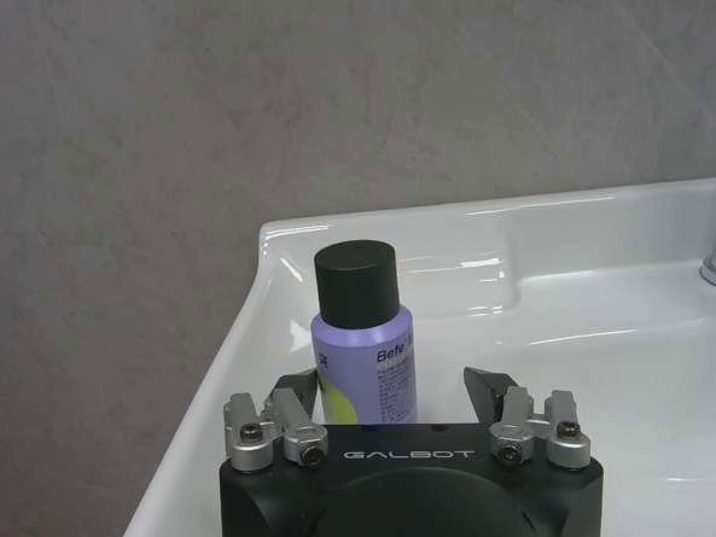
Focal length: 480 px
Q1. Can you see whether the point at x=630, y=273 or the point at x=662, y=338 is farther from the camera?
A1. The point at x=630, y=273

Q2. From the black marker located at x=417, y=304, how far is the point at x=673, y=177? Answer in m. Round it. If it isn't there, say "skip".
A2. skip

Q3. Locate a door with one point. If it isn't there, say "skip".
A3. skip

